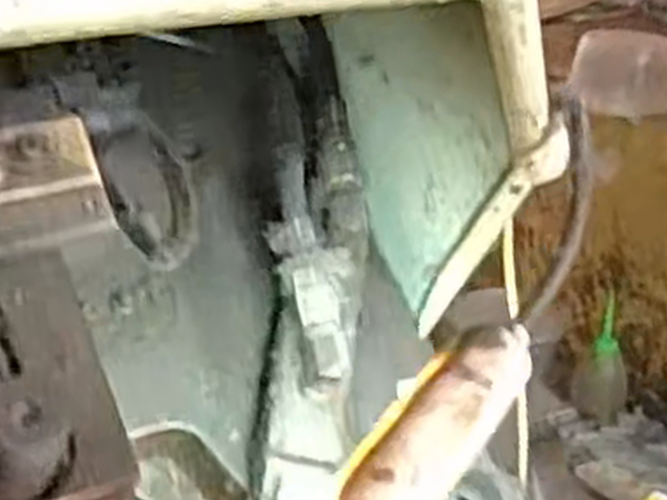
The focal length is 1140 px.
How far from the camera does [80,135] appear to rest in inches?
11.11

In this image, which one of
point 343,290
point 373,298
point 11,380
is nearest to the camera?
point 11,380

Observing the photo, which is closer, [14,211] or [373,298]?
[14,211]

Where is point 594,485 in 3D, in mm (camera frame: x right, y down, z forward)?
(294, 265, 1268)

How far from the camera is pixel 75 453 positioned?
0.826 feet

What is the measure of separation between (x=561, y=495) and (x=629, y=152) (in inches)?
15.61

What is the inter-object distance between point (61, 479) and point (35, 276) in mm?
48

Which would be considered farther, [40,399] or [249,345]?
[249,345]

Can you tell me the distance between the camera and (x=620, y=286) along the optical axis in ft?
4.472

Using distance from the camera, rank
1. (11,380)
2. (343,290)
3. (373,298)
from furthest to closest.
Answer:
1. (373,298)
2. (343,290)
3. (11,380)

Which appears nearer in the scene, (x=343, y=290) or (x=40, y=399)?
(x=40, y=399)

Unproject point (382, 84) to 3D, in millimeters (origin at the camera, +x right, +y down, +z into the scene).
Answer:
(25, -86, 586)

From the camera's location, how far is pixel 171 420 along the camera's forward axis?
0.510 metres

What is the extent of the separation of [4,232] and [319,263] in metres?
0.223

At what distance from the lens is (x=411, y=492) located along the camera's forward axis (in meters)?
0.273

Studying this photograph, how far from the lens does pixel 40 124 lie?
0.278 m

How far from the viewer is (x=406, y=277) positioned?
0.623 meters

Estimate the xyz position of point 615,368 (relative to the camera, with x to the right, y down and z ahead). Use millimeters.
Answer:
(342, 144, 1362)

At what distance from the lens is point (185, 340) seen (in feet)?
1.733

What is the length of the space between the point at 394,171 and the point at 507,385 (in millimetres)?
298

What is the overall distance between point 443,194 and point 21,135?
0.313m

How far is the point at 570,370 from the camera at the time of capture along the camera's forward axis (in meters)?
1.485
